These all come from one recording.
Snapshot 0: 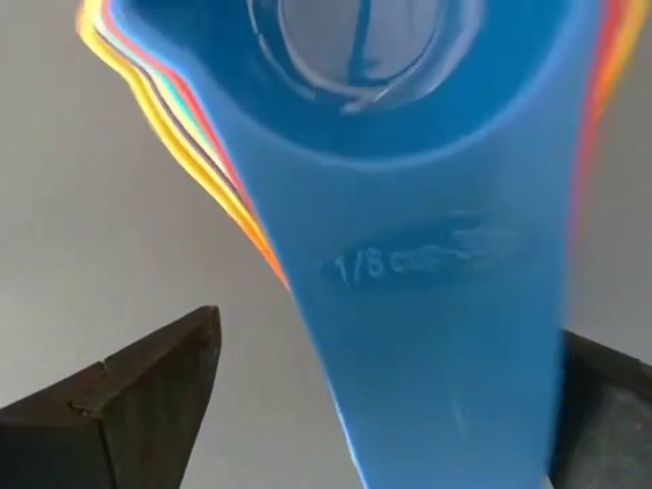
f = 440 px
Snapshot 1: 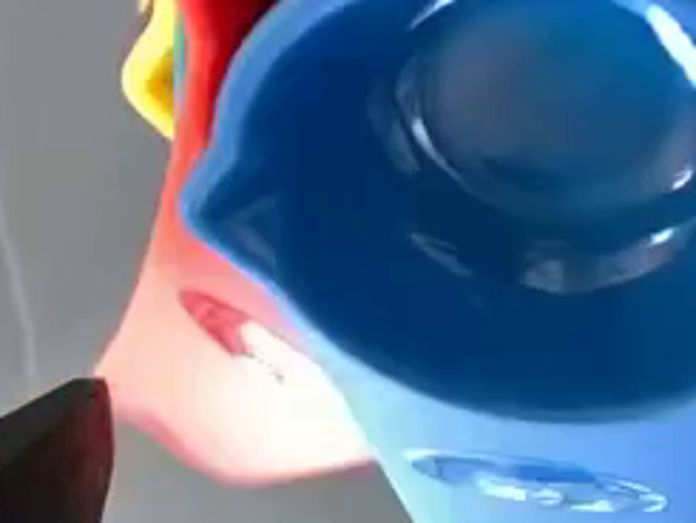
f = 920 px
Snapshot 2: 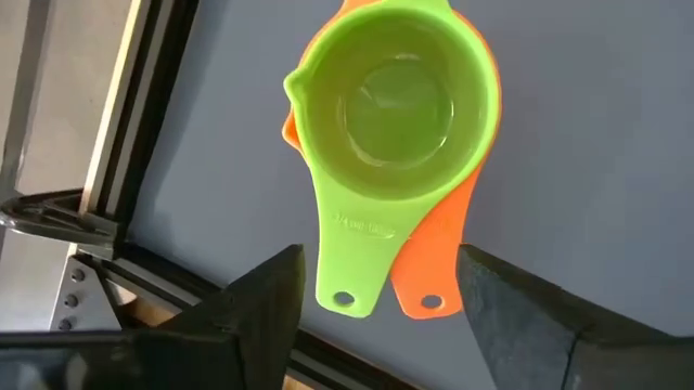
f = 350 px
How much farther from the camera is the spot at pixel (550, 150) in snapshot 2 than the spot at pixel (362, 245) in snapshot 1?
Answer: 4.3 in.
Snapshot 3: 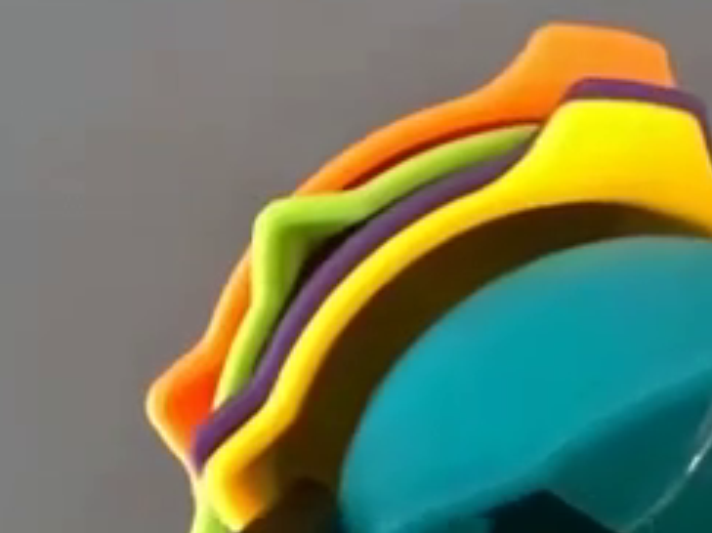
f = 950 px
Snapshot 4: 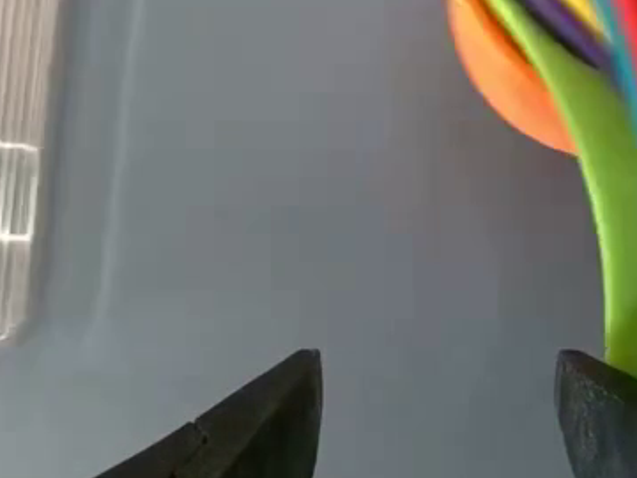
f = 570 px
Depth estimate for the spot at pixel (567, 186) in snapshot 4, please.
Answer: 5.3 in.
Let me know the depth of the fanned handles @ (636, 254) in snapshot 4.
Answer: 3.2 in.
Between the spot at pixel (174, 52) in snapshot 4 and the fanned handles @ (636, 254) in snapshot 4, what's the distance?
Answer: 4.8 in.
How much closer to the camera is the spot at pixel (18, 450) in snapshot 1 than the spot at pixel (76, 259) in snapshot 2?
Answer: 6.3 in.
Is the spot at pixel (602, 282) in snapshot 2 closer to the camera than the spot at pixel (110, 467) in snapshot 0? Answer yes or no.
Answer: No.
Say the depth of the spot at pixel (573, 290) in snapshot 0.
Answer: 4.9 in.
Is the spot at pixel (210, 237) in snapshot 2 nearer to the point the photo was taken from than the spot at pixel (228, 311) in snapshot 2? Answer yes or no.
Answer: No.
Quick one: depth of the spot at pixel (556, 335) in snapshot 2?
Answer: 2.4 in.
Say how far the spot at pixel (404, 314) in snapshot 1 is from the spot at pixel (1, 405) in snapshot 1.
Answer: 5.6 in.
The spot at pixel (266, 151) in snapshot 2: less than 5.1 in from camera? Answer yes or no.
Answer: No.
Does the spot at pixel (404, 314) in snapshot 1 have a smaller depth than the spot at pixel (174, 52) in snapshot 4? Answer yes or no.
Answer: Yes.
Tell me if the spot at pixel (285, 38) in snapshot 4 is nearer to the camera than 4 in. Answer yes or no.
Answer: No.
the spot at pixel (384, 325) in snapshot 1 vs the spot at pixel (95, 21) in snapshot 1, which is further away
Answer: The spot at pixel (95, 21) in snapshot 1.
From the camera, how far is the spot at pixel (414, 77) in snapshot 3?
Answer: 6.0 in.
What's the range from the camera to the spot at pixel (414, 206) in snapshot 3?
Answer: 3.9 in.
